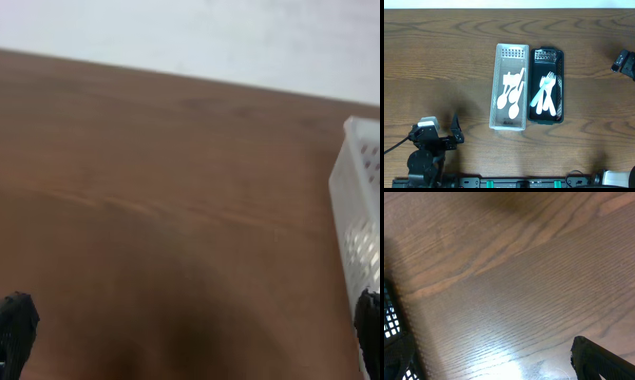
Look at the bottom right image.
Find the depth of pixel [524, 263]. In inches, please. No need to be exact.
11 in.
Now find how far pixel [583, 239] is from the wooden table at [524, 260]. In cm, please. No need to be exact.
That's roughly 10 cm.
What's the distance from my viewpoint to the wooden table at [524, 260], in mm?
It's about 288 mm away.
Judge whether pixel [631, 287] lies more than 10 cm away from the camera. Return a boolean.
true
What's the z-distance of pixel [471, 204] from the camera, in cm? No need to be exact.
29 cm or so.
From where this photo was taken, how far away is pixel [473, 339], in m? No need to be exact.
Close to 0.30 m.
